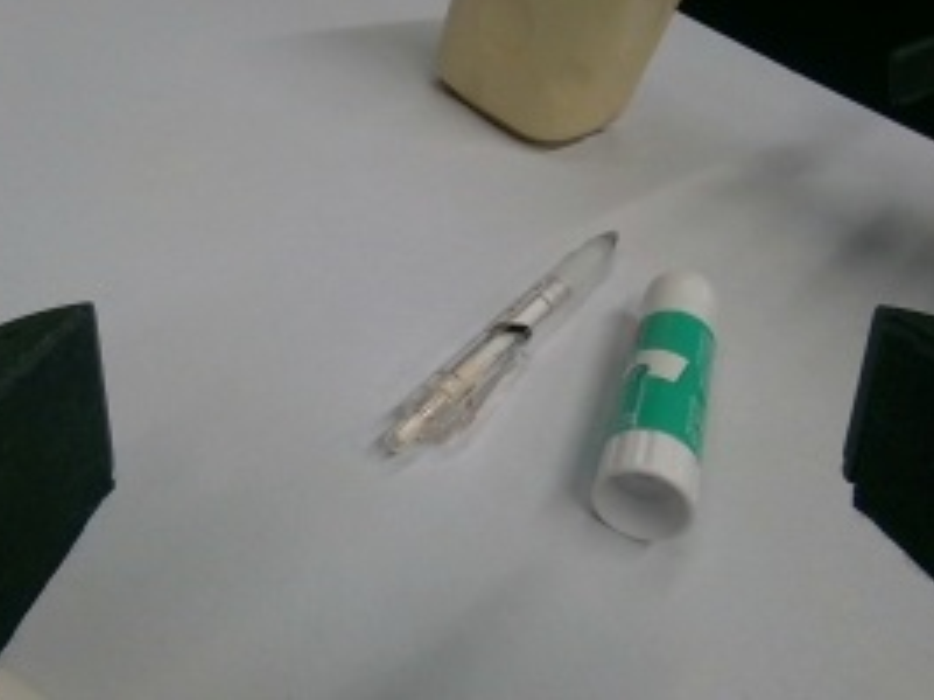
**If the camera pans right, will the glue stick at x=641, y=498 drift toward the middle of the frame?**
yes

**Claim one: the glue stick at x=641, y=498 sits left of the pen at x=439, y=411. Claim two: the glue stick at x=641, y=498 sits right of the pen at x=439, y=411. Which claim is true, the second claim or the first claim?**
the second claim

